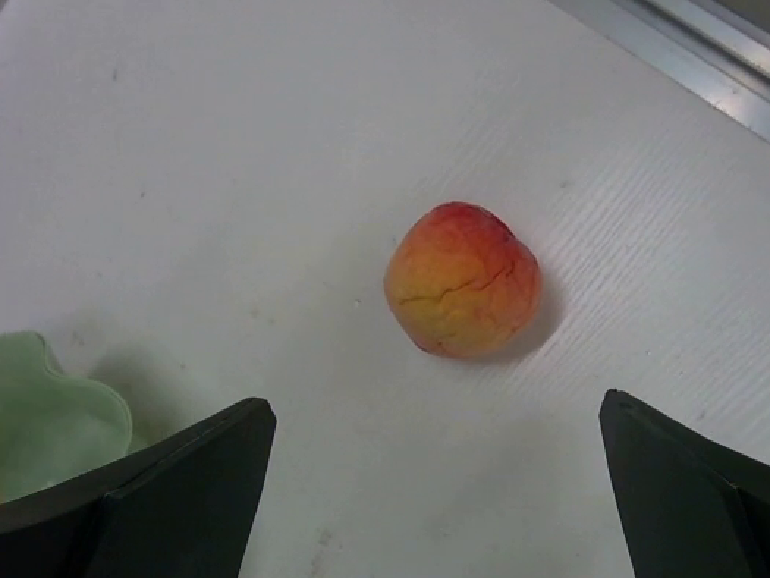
pixel of the metal rail = (745, 79)
can see the pale green fruit bowl = Yep
pixel of the orange-red peach = (462, 280)
